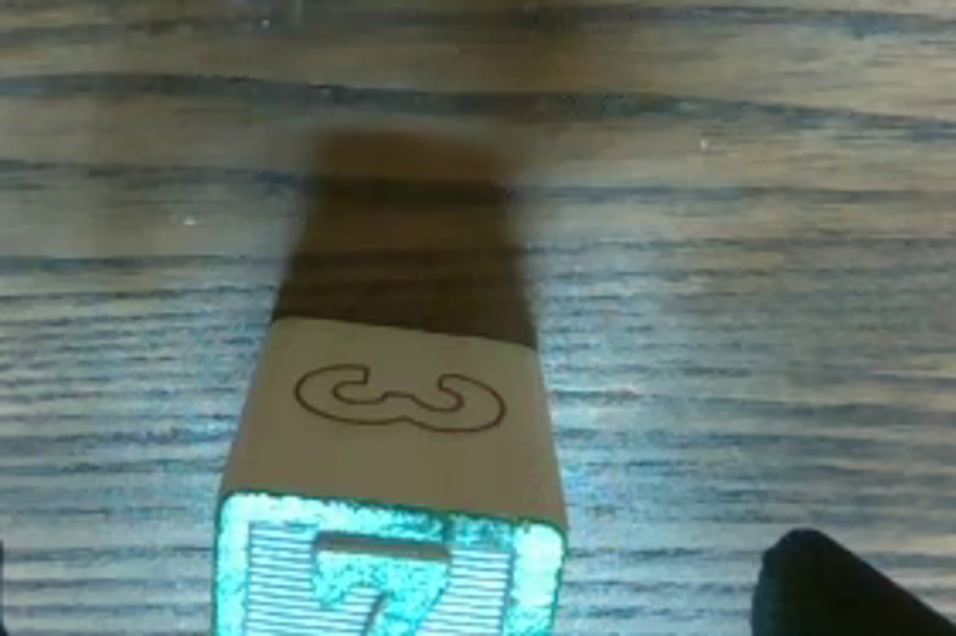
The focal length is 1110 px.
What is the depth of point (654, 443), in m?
0.12
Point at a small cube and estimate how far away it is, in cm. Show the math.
Position in the image: (389, 494)
Opposite edges: (220, 531), (558, 569)
Size in the image = sqrt((558 - 220)^2 + (569 - 531)^2) = 340 px
True size ≈ 2.8 cm
Distance from the camera = focal length * true size / size in the image = 1110 * 2.8 / 340 = 9.1 cm
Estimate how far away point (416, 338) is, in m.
0.12
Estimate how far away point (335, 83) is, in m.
0.11
